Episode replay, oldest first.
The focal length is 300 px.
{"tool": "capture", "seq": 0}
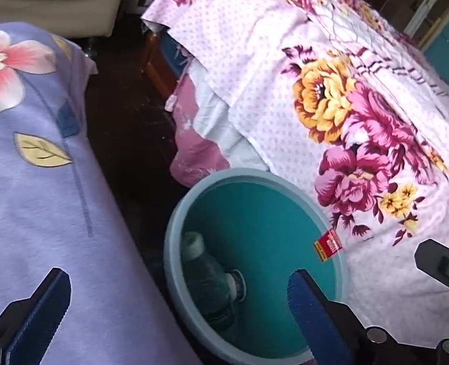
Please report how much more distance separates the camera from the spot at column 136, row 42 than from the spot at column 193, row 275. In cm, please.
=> 82.3
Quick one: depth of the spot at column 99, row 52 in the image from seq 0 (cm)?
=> 108.1
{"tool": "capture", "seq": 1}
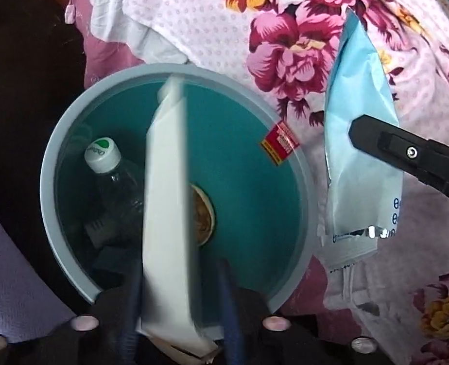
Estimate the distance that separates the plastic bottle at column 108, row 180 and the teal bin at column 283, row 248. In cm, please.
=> 18.4
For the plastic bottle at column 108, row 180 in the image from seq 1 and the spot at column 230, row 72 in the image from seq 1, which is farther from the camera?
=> spot at column 230, row 72 in the image from seq 1
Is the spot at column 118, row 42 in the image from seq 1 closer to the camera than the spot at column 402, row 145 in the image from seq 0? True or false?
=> False.
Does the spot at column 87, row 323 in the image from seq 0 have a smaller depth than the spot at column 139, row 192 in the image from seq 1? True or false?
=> True.
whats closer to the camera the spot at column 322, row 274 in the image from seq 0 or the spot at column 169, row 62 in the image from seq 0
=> spot at column 322, row 274 in the image from seq 0
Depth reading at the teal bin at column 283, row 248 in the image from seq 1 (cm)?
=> 27.9
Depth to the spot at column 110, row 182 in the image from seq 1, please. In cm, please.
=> 28.2
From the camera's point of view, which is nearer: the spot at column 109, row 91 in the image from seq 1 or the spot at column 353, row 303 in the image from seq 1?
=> spot at column 109, row 91 in the image from seq 1
